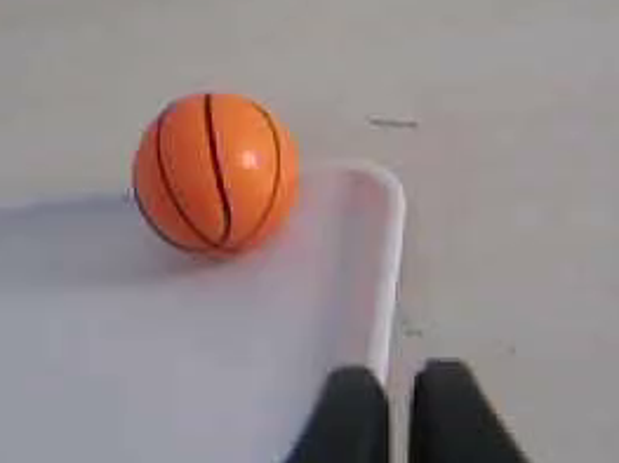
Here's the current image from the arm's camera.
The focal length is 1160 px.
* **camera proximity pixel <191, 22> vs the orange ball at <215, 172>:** The orange ball at <215, 172>
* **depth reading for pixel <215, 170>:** 40.0 cm
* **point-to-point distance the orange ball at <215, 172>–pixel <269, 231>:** 3.6 cm
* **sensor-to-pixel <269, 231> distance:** 42.4 cm
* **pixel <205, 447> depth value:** 36.9 cm
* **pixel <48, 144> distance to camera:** 53.7 cm
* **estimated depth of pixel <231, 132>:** 40.5 cm
